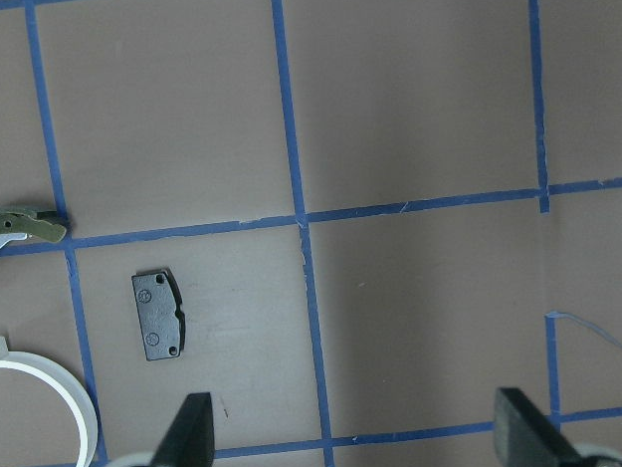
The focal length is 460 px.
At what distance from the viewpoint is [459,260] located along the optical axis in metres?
0.466

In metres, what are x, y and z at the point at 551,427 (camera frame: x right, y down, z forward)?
(0.063, 0.050, 0.119)

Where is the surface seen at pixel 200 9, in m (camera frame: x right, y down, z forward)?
(-0.106, -0.216, 0.445)

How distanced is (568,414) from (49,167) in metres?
0.592

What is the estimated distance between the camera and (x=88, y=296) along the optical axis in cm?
47.7

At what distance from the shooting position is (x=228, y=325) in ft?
1.566

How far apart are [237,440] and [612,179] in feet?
1.534

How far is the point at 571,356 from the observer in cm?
47.4

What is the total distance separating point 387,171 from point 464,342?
192 mm

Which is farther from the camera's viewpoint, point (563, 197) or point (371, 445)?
point (371, 445)

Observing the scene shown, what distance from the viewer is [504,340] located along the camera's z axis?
18.64 inches

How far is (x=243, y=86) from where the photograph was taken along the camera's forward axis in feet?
1.484

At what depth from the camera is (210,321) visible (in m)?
0.477

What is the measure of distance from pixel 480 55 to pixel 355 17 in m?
0.125

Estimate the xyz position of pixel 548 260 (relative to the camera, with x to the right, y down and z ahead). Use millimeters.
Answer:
(240, 27, 464)

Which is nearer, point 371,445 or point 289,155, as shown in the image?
point 289,155

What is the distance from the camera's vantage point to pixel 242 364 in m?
0.482

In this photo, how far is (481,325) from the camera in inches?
18.60

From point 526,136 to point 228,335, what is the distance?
360 mm

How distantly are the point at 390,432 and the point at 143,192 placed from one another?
0.357 meters
